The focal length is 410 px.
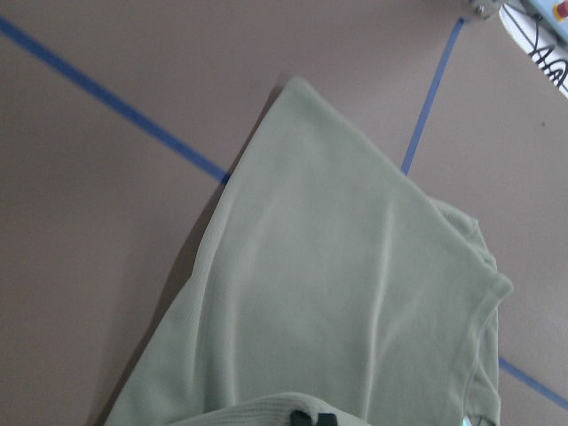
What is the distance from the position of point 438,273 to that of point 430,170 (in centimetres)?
10.9

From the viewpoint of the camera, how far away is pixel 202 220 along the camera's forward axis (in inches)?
12.47

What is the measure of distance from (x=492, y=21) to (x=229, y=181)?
0.444 metres

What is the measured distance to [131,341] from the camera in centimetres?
28.2

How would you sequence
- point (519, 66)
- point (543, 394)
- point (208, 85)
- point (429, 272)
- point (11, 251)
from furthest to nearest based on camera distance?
1. point (519, 66)
2. point (543, 394)
3. point (429, 272)
4. point (208, 85)
5. point (11, 251)

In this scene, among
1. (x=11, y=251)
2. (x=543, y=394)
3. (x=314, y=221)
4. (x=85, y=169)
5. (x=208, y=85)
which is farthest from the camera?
(x=543, y=394)

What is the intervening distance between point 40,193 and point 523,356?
492 mm

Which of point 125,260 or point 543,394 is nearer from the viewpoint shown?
point 125,260

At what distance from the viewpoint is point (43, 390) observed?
254 millimetres

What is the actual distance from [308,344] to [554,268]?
35.8 centimetres

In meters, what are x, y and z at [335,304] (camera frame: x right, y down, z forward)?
(0.045, 0.078, 0.359)

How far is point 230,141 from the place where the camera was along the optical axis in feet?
1.102

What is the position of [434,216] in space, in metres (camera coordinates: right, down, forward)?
(0.157, 0.001, 0.431)

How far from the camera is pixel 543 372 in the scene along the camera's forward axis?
1.533 feet

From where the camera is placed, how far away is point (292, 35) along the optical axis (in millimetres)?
386

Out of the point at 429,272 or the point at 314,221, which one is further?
the point at 429,272

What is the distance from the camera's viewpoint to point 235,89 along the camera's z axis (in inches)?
13.72

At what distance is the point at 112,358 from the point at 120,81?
0.197 metres

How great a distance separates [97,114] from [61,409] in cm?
19.7

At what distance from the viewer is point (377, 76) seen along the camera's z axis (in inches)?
16.92

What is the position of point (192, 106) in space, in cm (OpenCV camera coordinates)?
(-7.3, -8.6, 32.8)

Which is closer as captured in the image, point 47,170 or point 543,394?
point 47,170

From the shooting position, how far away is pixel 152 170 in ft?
0.998
